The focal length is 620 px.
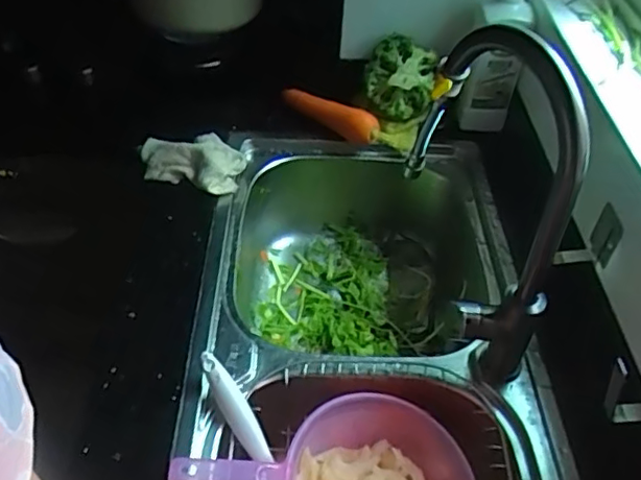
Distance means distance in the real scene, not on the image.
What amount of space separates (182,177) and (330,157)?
0.843 ft

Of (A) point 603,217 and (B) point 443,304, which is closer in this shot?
(A) point 603,217

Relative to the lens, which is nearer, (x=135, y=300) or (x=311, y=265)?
(x=135, y=300)

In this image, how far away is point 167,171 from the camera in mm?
962

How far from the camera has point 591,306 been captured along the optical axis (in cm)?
74.3

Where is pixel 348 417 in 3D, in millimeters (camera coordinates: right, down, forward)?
(32, 205, 716)

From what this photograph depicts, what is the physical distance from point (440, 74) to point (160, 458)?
486mm

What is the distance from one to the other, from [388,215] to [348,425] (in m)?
0.474

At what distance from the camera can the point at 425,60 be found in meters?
1.029

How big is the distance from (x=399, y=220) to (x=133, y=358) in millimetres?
556

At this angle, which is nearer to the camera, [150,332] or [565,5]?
[150,332]

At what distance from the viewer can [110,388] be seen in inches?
26.95

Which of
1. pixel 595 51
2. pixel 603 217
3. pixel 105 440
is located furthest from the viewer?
pixel 595 51

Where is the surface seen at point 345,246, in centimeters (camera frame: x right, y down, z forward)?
(4.4, 1.2, 112.5)

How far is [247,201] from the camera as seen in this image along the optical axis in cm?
101.5

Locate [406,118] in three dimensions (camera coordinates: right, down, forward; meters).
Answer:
(0.146, -0.207, 1.057)

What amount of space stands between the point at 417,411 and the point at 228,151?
0.502 m

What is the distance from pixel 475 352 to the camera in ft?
2.473

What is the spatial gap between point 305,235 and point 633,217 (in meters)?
0.574

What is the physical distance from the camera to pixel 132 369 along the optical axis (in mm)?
704

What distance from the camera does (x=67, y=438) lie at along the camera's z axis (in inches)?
25.24

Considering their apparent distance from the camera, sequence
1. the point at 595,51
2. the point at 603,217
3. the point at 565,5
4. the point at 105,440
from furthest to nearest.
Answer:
the point at 565,5 > the point at 595,51 > the point at 603,217 > the point at 105,440

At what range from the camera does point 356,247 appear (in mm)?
1110
